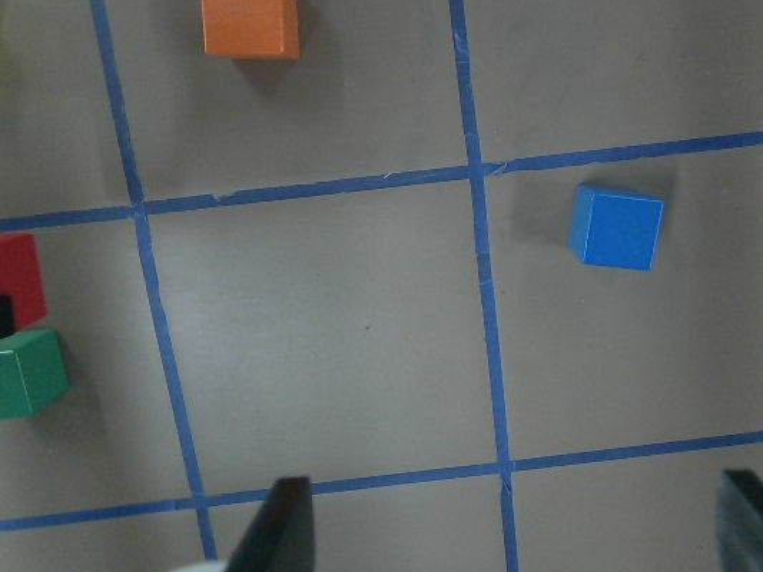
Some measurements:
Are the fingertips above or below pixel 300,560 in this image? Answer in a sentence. In the image, the fingertips are above pixel 300,560.
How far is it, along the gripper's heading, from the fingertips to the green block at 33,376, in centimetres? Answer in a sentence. The green block at 33,376 lies ahead of the gripper tips, along the gripper axis, by 30.4 cm.
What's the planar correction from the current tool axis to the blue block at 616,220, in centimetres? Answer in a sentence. It's 9.2 cm right and 4.4 cm up in the gripper's frame.
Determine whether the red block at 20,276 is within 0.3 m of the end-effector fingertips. No.
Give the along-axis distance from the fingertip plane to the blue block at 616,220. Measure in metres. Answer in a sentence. In the gripper's forward direction, the gap from the tips to the blue block at 616,220 measures 0.297 m.
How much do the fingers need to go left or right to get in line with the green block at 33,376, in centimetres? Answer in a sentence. To line the gripper up with the green block at 33,376, it needs to move 31.7 cm left.
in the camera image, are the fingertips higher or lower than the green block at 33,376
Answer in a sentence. The fingertips are lower in the camera image.
